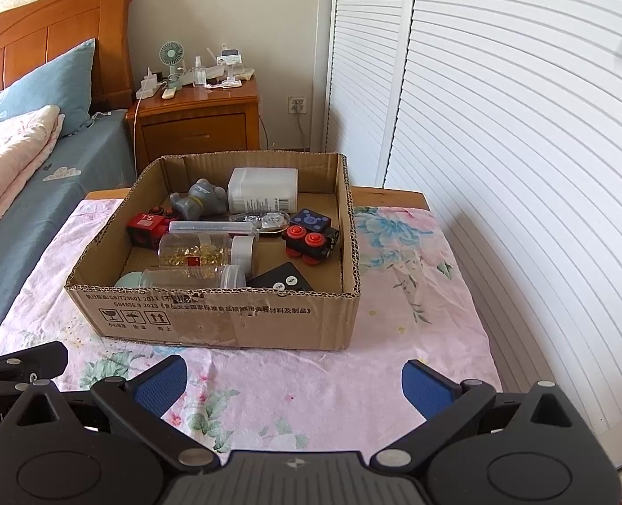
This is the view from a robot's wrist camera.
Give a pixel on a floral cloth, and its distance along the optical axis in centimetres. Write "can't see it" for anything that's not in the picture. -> [307, 402], 25.7 cm
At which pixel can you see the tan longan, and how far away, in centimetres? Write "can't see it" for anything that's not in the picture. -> can't see it
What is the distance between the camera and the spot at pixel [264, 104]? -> 146.8 cm.
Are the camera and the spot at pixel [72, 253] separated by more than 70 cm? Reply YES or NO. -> NO.
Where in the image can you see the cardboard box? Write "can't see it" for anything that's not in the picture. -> [226, 321]
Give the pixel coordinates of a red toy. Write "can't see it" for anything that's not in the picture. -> [148, 231]
